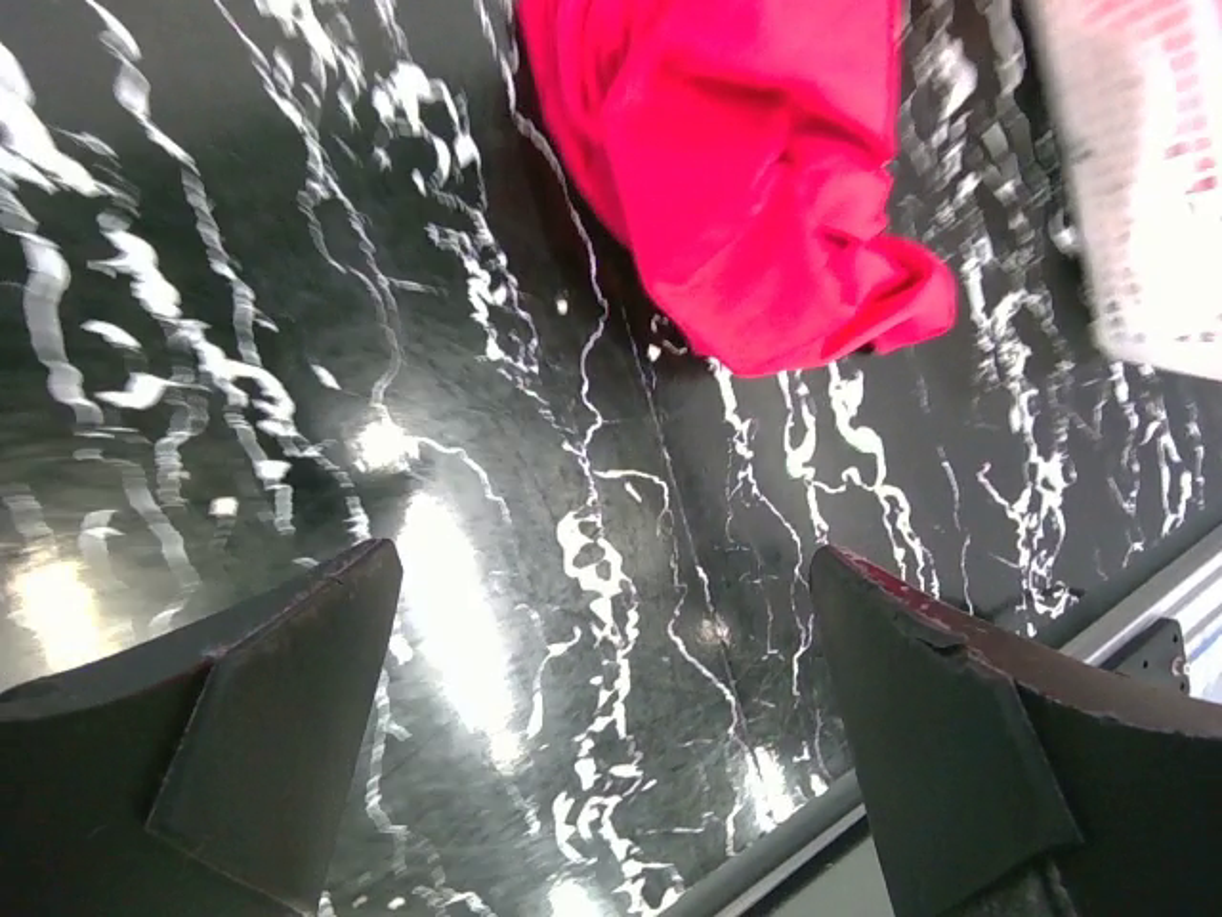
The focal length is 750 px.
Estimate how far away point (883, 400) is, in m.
0.410
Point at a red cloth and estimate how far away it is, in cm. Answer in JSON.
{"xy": [722, 128], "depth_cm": 25.4}
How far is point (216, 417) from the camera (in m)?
0.265
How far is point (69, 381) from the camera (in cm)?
24.4
